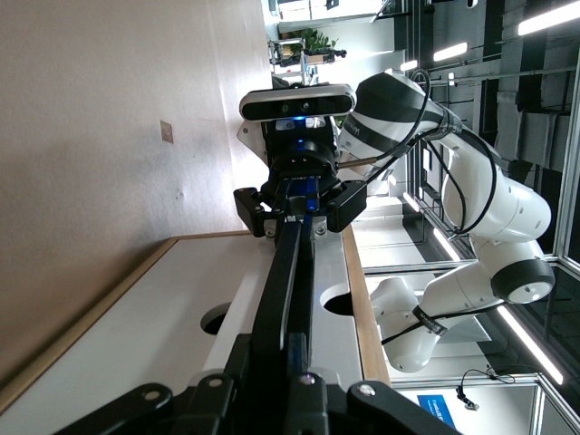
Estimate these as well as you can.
**Question:** Of point x=97, y=227 and point x=455, y=149, which sits deeper in the scene?
**Answer:** point x=455, y=149

**Question:** Give me the depth of point x=272, y=110. Roughly is fine.
**Answer:** 12 in

**Question:** Point x=158, y=285 is how far from the camera? Roughly is fine.
**Answer:** 12 in

**Question:** Tell me how far into the scene point x=30, y=22 sits, measured from the camera. Roughly is fine.
**Answer:** 9 in

**Question:** Please tell me the depth of point x=229, y=214 as seen from the camera. Roughly is fine.
**Answer:** 26 in

